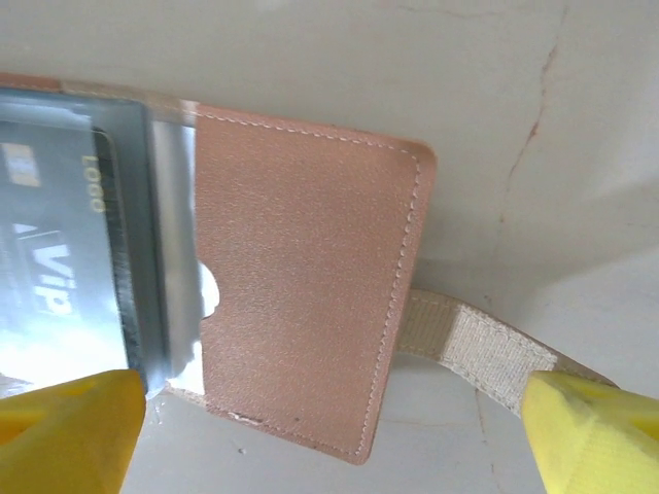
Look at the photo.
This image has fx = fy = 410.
Relative to point (x=284, y=168), point (x=434, y=452) is further back by 5 cm.
The actual distance between point (x=550, y=104) and point (x=217, y=406) is close to 13 cm.
The straight-line distance between point (x=554, y=39) and point (x=97, y=201) is 12 cm.
